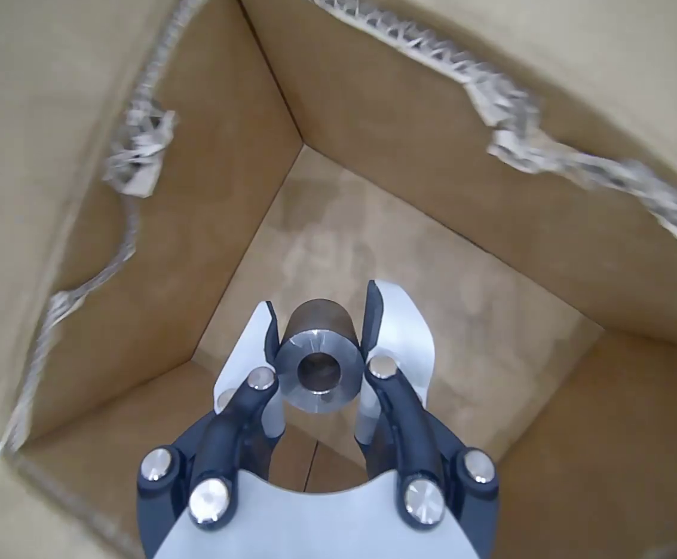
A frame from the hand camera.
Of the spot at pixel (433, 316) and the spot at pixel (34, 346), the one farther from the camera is the spot at pixel (433, 316).
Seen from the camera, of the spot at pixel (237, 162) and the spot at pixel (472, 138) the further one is the spot at pixel (237, 162).
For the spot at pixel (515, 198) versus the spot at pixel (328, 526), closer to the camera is the spot at pixel (328, 526).
